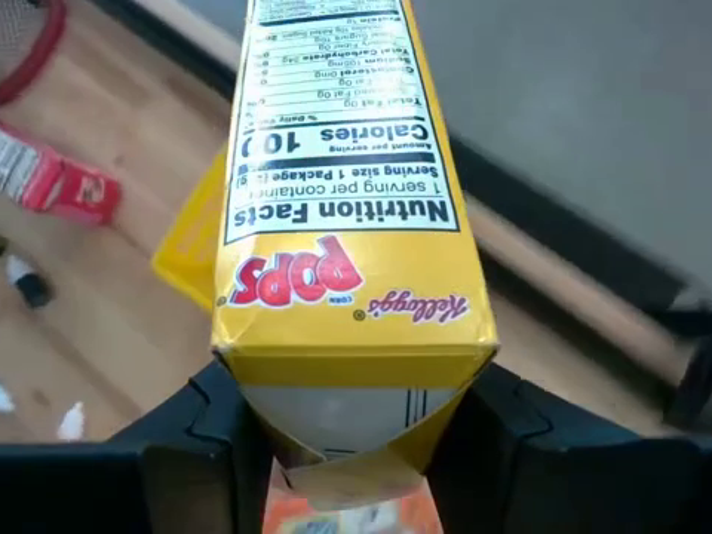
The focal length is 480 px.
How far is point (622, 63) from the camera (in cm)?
90.8
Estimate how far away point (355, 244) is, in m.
0.07
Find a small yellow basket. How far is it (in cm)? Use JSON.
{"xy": [183, 260], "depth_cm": 31.6}
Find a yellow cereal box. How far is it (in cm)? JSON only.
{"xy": [355, 340], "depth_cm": 6.1}
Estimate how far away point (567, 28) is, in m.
0.94
